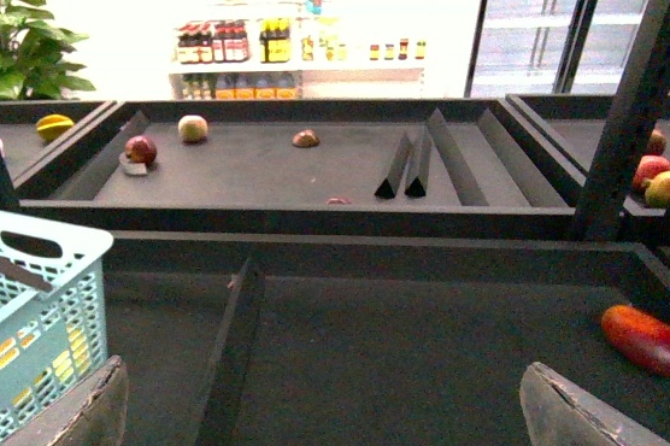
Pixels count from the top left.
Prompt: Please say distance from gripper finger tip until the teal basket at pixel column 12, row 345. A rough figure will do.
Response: ~396 millimetres

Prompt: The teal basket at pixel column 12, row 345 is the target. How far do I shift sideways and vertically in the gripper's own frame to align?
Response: 243 millimetres to the left; 192 millimetres down

